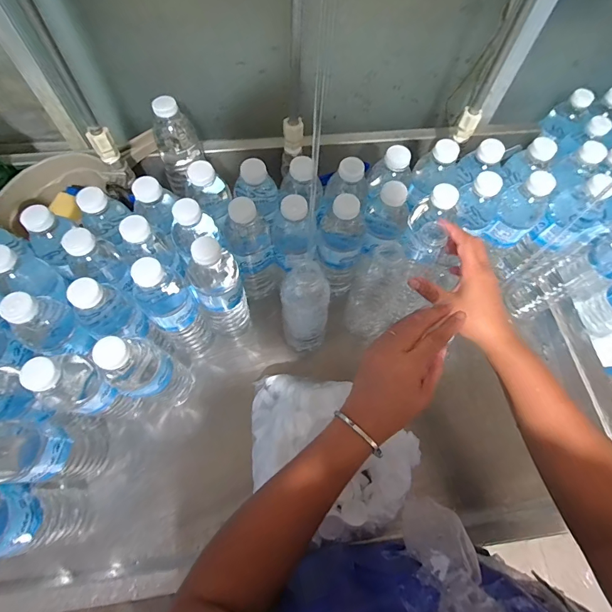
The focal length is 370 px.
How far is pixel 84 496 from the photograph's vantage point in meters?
0.470

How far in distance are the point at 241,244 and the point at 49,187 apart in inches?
14.90

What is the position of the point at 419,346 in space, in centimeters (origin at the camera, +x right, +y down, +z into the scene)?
(10.5, 3.8, 34.1)

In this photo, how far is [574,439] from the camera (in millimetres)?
356

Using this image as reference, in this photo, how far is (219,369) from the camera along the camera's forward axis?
1.862 ft

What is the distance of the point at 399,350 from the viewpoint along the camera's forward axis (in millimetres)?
347

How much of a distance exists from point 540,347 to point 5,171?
2.851ft

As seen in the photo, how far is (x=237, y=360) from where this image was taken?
576mm

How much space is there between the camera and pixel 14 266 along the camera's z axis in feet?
1.340

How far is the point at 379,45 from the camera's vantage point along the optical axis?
22.80 inches

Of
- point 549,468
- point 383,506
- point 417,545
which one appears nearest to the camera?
point 417,545

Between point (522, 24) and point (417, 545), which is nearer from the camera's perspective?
point (417, 545)

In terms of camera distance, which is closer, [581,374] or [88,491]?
[88,491]

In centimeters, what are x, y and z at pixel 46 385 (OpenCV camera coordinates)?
(-24.2, 7.5, 34.3)

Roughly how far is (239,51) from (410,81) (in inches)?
11.22

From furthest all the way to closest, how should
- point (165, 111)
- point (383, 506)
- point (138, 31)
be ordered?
point (138, 31) > point (165, 111) > point (383, 506)

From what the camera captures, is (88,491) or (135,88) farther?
(135,88)

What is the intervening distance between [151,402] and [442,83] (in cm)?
69.6

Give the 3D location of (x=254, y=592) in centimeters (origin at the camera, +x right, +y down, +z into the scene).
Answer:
(-4.5, 24.9, 31.9)

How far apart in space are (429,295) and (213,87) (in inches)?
19.55

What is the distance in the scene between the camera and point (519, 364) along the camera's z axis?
388 millimetres

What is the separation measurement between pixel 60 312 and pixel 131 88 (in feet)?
1.274

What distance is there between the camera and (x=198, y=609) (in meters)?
0.299
